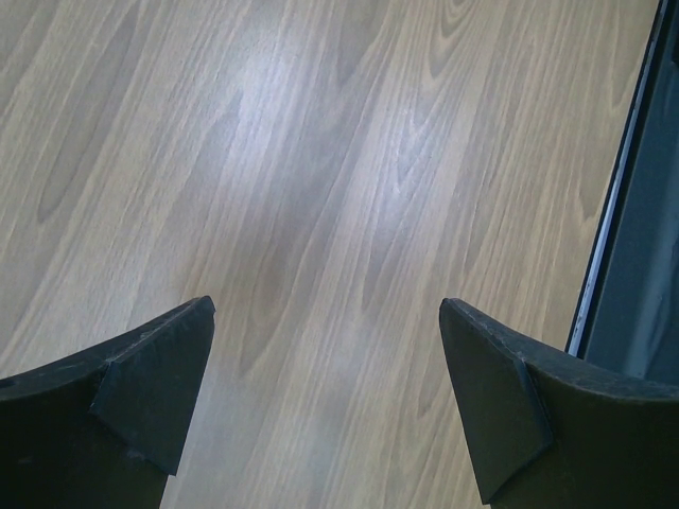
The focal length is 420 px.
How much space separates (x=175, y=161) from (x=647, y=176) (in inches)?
15.71

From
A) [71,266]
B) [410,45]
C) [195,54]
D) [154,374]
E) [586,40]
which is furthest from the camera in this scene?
[586,40]

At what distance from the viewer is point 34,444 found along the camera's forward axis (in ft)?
0.211

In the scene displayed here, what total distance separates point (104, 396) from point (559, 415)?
86 millimetres

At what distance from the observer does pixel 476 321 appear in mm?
116

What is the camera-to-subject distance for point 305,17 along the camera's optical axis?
0.977ft

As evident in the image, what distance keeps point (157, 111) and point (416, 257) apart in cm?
20.6

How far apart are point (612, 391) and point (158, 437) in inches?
4.04

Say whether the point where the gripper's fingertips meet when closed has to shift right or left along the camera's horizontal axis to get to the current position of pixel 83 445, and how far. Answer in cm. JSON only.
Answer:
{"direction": "left", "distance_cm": 4.2}

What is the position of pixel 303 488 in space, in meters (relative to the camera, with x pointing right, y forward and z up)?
(-0.027, 0.287, -0.159)

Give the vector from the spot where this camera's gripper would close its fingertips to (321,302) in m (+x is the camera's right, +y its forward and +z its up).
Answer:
(-0.009, 0.145, -0.014)

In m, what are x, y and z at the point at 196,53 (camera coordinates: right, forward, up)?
(-0.098, 0.278, 0.140)

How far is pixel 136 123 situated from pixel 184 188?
0.051 meters

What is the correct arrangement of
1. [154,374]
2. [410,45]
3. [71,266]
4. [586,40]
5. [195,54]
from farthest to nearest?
[586,40] → [410,45] → [195,54] → [71,266] → [154,374]

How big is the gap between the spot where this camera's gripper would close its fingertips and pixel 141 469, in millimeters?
75

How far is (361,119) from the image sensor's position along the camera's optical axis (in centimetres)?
30.6

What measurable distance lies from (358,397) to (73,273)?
204 mm

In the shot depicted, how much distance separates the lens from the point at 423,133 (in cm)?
31.8

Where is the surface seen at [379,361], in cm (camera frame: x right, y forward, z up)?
(2.7, 30.3, -7.3)

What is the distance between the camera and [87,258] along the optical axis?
10.13 inches

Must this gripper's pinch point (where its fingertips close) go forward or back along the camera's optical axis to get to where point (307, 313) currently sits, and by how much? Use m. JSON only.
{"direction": "forward", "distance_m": 0.142}

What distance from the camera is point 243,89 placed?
28.5 centimetres

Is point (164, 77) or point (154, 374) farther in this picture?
point (164, 77)

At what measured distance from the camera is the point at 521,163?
0.340 meters

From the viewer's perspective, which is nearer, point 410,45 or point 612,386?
point 612,386

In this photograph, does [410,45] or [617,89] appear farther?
[617,89]

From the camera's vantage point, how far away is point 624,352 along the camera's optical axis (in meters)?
0.358
